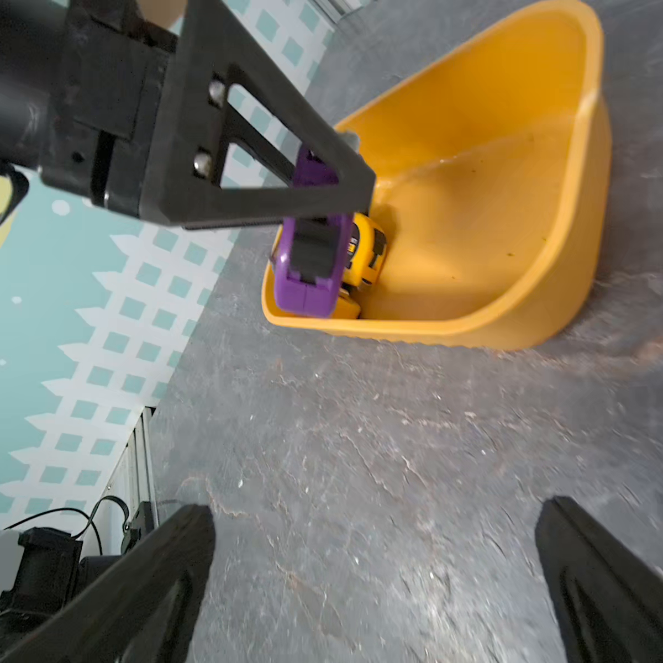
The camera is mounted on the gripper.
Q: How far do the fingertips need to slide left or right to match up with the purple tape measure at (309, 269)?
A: It comes to 0.031 m left.
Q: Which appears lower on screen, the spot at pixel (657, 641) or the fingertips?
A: The spot at pixel (657, 641) is lower in the image.
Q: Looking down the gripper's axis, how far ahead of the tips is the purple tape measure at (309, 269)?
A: 0.100 m.
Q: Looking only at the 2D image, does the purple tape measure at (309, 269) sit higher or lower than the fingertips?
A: The purple tape measure at (309, 269) is higher in the 2D image.
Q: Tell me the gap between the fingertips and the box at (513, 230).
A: Distance is 0.191 m.
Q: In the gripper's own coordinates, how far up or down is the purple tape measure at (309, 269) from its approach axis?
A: The purple tape measure at (309, 269) is 0.032 m up.
